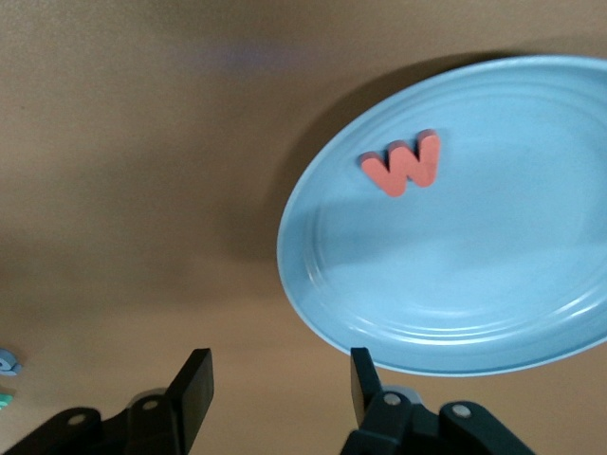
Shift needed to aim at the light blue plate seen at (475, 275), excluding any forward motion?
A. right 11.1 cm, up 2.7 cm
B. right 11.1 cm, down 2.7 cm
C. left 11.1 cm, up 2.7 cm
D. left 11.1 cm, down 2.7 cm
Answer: A. right 11.1 cm, up 2.7 cm
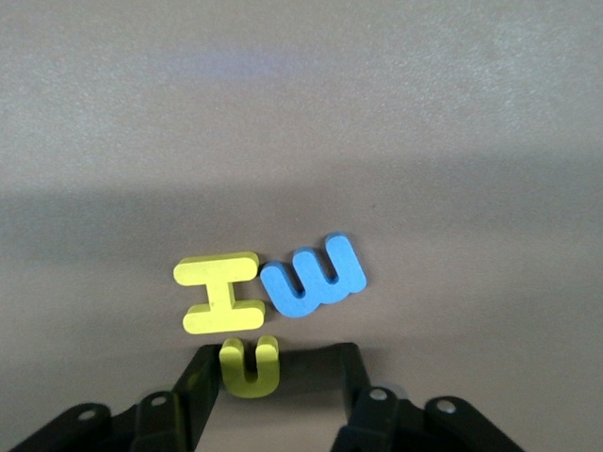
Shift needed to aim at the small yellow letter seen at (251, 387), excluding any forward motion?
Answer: Left 1.1 cm, down 0.4 cm.
